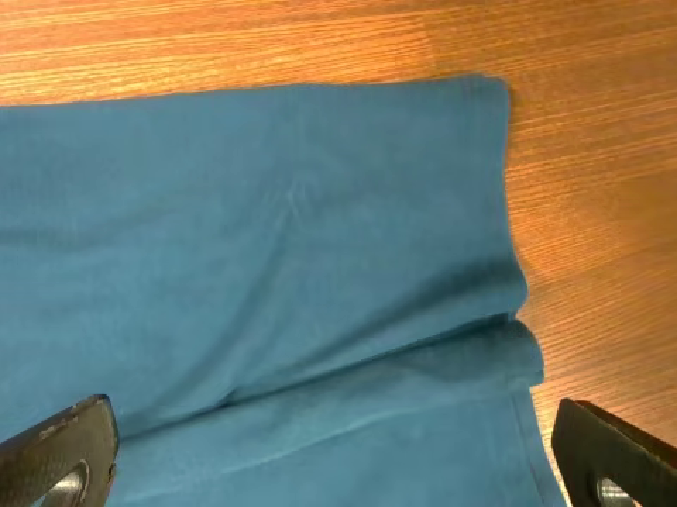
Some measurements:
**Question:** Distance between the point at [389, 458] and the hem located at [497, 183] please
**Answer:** 0.186 m

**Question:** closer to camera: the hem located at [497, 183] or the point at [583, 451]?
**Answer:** the point at [583, 451]

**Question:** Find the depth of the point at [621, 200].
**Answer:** 0.312 m

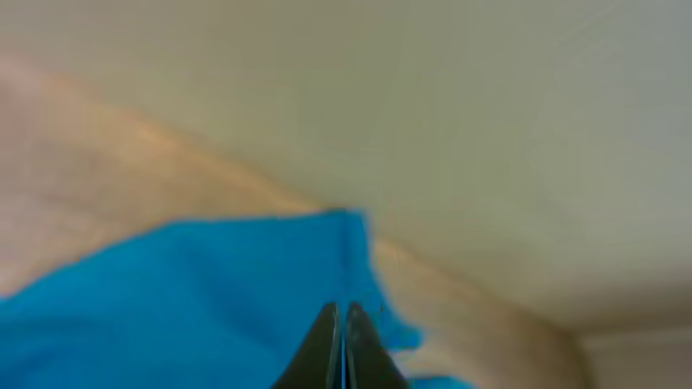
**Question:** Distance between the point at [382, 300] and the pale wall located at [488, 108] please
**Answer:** 0.222 m

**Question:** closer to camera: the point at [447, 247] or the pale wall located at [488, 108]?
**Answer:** the pale wall located at [488, 108]

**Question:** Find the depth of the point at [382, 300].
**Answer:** 0.380 m

